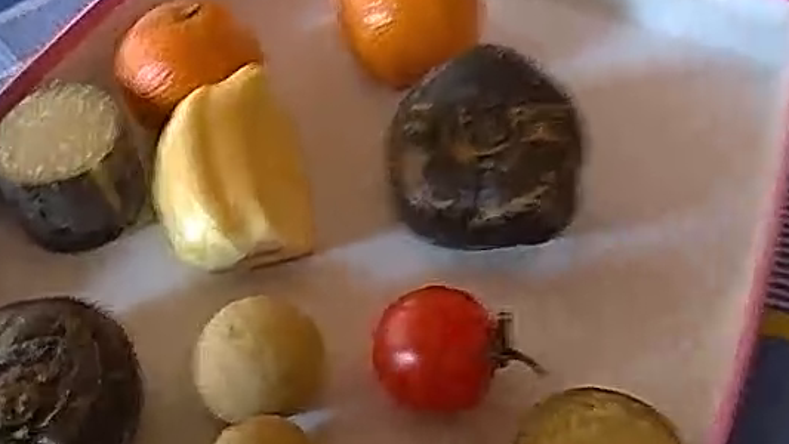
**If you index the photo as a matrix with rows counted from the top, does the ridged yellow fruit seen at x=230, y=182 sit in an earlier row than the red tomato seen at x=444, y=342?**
yes

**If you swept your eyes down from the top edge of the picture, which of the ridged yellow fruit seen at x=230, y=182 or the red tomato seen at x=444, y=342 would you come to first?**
the ridged yellow fruit

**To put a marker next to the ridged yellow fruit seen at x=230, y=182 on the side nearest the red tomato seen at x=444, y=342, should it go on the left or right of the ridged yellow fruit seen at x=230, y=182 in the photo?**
right

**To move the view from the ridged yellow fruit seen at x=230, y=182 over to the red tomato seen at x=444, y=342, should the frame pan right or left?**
right

